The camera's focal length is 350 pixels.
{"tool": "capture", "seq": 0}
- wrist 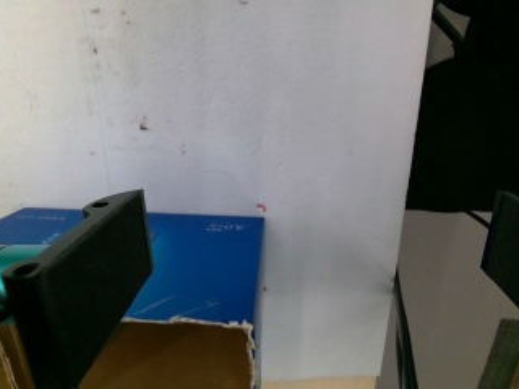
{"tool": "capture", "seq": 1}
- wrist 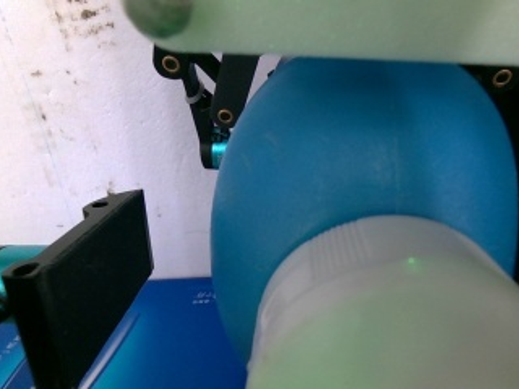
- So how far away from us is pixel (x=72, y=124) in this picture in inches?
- Roughly 11 inches
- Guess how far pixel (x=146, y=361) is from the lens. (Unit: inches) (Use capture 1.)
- Roughly 9 inches
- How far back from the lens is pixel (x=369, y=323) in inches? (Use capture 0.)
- Roughly 16 inches
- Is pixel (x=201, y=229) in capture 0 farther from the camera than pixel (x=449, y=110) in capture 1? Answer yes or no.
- Yes
